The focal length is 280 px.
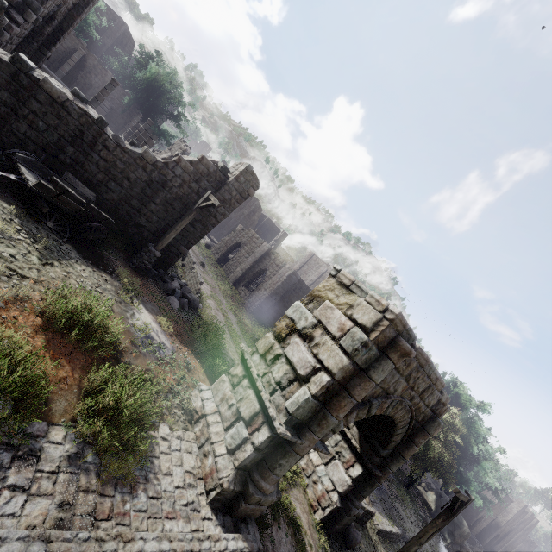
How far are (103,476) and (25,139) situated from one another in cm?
1154

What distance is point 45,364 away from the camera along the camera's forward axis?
17.0 ft

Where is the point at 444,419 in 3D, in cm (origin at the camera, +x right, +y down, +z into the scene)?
(1324, 1128, 2167)

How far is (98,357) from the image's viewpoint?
643cm

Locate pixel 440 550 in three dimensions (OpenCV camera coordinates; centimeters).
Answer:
(1569, 2624, 2636)

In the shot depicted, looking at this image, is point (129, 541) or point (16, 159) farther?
point (16, 159)

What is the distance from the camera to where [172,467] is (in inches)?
241

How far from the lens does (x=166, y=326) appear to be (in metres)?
9.97

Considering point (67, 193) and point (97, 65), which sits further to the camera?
point (97, 65)

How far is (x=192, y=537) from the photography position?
5172mm

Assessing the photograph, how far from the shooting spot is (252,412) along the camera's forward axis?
6.97m

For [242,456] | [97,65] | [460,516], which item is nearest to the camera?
[242,456]

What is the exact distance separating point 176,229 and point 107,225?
8.68 feet

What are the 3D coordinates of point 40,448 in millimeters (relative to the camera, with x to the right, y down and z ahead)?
(-3786, 2762, 4430)

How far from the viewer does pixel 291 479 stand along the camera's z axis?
32.4 feet

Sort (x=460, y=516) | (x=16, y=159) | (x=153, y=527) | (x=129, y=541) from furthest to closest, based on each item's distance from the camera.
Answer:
(x=460, y=516) → (x=16, y=159) → (x=153, y=527) → (x=129, y=541)

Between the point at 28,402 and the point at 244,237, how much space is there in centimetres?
2924

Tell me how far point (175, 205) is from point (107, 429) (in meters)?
10.4

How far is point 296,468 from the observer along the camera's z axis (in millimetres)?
10242

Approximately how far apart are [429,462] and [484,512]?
4843cm

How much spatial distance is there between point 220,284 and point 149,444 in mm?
18461

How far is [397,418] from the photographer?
8766 millimetres

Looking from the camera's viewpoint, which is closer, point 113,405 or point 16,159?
point 113,405
